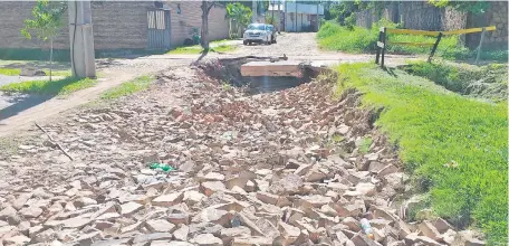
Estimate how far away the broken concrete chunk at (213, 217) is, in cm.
474.6
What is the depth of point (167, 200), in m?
5.422
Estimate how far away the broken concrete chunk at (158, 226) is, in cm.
457.6
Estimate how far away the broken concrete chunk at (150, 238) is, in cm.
431.6
